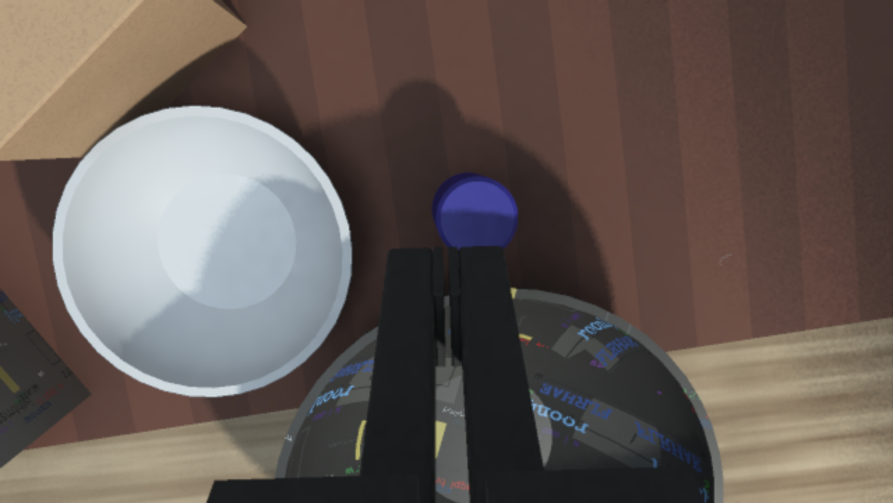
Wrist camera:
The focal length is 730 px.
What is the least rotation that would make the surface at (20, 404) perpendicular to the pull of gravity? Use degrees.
90°.
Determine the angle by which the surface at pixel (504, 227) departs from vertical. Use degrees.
89°.
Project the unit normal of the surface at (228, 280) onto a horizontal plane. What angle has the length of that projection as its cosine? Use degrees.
90°.
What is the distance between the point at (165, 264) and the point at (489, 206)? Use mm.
121mm.
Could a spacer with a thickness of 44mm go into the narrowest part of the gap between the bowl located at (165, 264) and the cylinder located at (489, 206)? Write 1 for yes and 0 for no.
0
